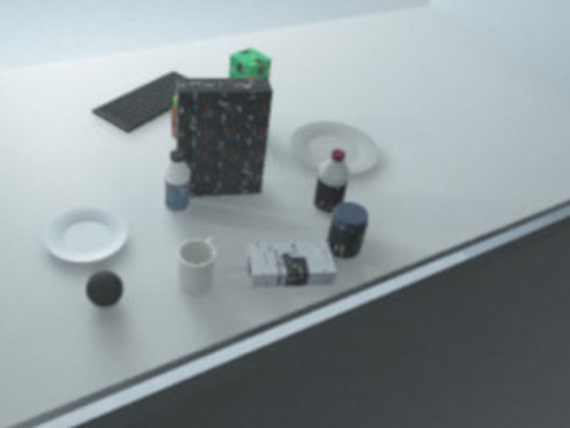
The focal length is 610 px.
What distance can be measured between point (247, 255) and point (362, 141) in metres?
0.539

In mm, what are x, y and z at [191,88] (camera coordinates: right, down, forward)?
(-184, -247, 1210)

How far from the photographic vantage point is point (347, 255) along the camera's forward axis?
50.28 inches

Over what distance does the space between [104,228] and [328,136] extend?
64.6 cm

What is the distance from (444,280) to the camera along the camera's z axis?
28.16 inches

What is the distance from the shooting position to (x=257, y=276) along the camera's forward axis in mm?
1180

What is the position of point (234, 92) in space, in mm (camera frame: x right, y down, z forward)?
(-99, -240, 1223)

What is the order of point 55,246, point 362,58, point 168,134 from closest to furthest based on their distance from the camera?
point 55,246 → point 168,134 → point 362,58

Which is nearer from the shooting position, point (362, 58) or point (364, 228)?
point (364, 228)

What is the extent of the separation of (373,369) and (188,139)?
695 millimetres

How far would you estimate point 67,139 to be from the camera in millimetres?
1484

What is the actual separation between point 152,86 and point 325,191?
2.088 feet

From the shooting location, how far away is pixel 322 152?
1.562 m

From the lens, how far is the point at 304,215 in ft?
4.526

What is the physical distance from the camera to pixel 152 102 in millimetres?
1618

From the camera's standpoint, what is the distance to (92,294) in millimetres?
1083
